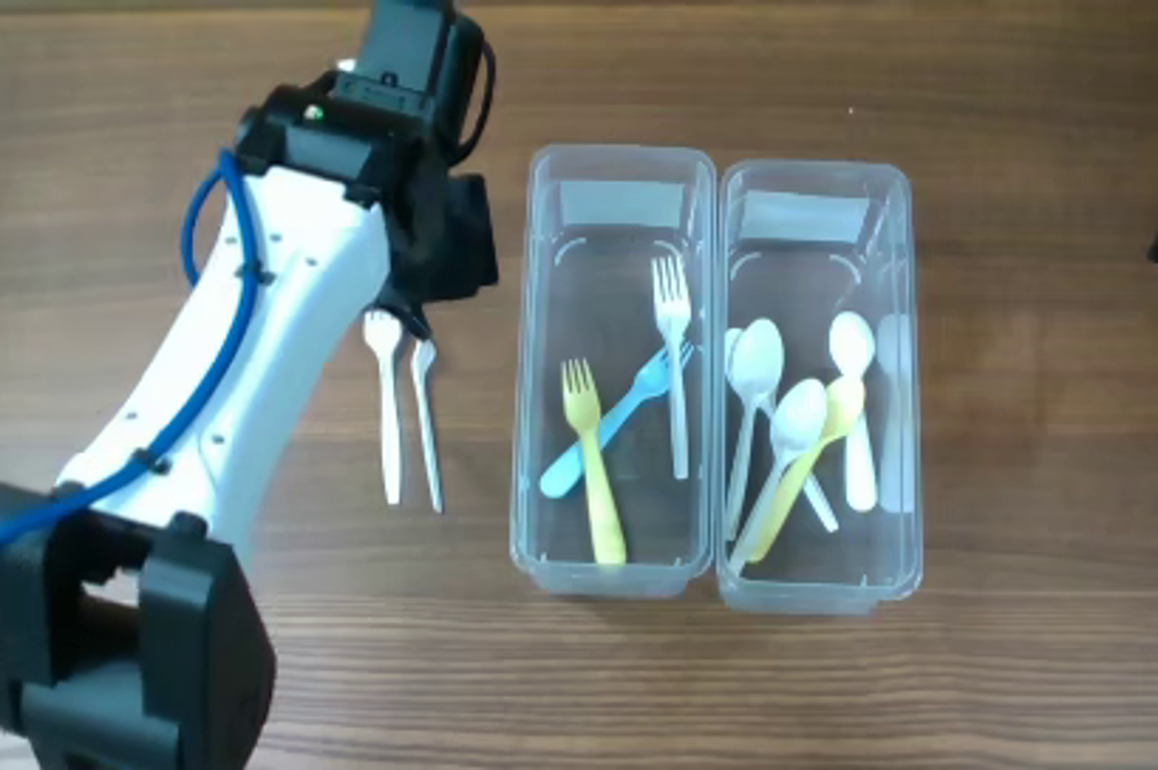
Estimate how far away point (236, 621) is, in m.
0.477
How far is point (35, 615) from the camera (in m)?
0.465
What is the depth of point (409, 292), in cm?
74.6
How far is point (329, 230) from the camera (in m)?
0.535
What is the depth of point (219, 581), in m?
0.449
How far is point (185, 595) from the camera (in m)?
0.447
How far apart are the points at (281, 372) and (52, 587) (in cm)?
12.1
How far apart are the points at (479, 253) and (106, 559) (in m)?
0.327
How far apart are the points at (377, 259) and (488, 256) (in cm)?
18.3
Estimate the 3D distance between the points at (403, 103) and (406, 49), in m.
0.026
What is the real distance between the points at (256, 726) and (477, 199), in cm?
35.1
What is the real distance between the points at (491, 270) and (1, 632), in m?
0.365
